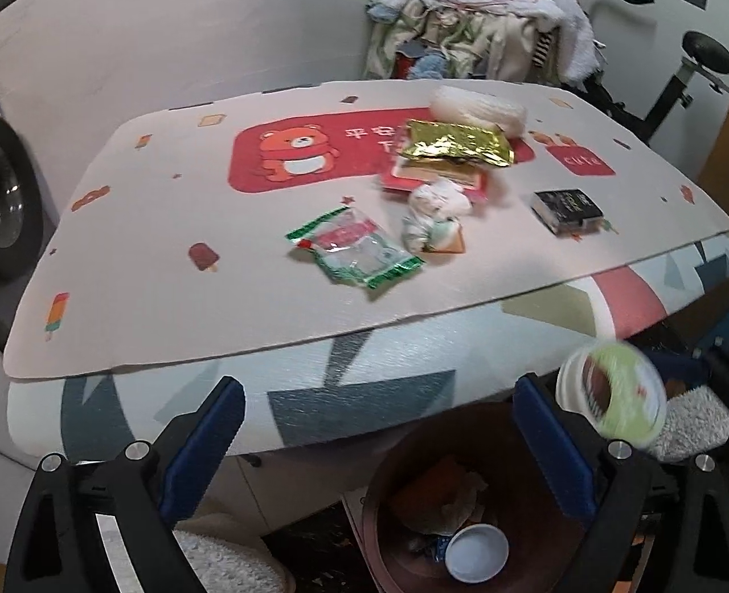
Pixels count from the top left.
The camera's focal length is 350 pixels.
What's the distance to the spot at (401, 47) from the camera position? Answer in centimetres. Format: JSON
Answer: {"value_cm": 92.7}
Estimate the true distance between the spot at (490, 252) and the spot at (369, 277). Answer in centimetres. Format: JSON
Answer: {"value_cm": 10.5}
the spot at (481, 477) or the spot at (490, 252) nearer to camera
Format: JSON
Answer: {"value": "spot at (490, 252)"}
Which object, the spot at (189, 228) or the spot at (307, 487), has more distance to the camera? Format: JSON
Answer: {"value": "spot at (307, 487)"}
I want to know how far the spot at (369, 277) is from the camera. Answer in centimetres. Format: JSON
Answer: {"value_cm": 25.5}
